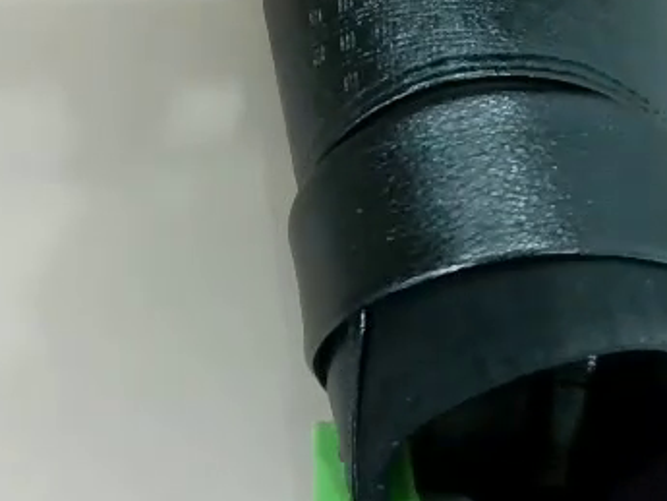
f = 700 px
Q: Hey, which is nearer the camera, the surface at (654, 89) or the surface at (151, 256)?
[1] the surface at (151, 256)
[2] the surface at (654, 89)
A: [2] the surface at (654, 89)
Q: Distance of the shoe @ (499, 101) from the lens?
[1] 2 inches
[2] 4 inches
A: [2] 4 inches
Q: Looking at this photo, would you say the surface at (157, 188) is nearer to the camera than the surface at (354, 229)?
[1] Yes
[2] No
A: [2] No
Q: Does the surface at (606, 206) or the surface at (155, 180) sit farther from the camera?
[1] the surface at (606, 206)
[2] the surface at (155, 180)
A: [2] the surface at (155, 180)
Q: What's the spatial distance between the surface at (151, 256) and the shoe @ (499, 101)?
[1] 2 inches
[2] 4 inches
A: [2] 4 inches
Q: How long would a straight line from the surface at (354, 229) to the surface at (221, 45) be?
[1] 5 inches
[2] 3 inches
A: [2] 3 inches
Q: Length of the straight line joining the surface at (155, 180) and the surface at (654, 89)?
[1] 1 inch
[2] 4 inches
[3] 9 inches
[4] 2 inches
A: [2] 4 inches
